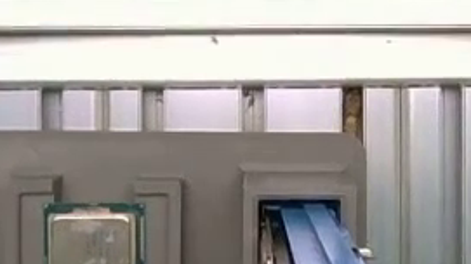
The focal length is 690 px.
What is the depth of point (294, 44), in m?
0.276
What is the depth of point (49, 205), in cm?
25.4
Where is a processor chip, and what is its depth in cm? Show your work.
Location: (94, 240)
Edge pixels: (46, 253), (141, 253)
Apparent size = 141 - 46 = 95 px
Actual size ≈ 3.5 cm
Distance from the camera = focal length × actual size / apparent size = 690 × 3.5 / 95 = 25.4 cm
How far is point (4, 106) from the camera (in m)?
0.270
